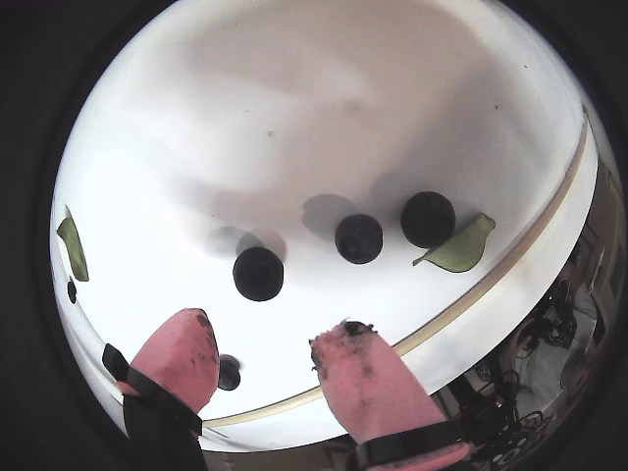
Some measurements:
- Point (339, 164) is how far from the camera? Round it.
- 0.14 metres.
